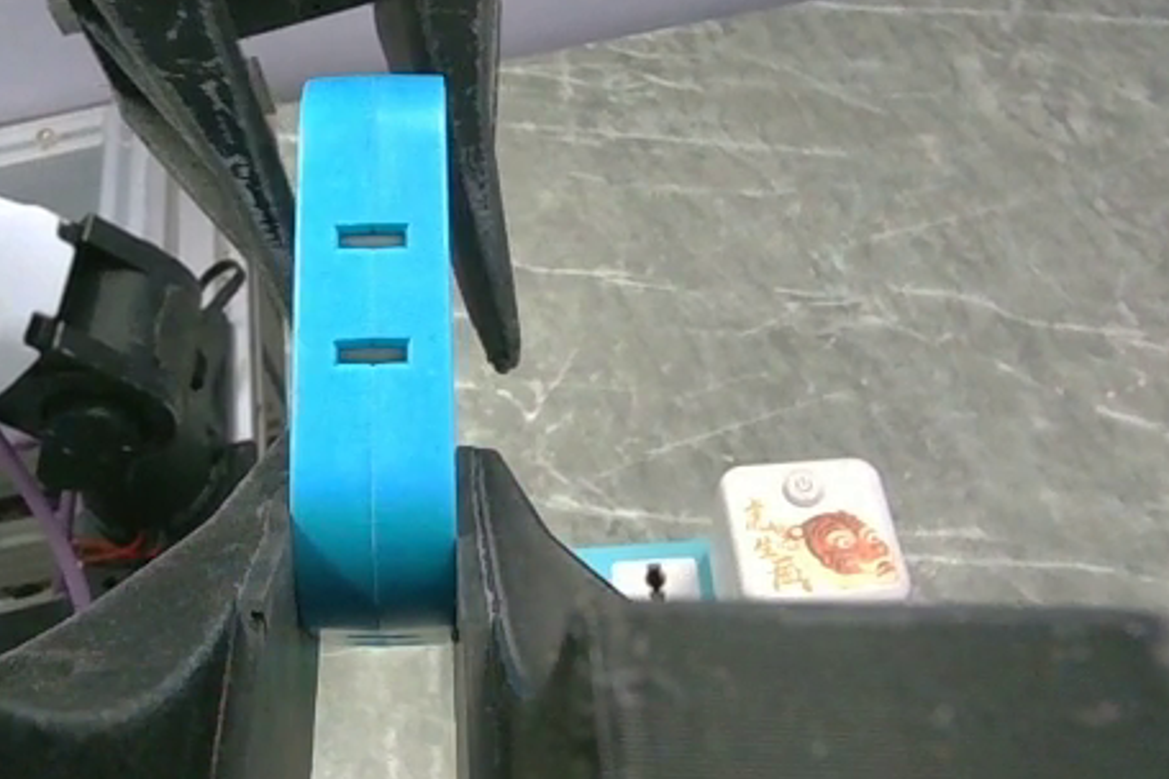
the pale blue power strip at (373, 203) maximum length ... 6.0 centimeters.
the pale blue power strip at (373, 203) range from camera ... 11.9 centimeters.
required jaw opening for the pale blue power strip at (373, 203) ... 1.6 centimeters.
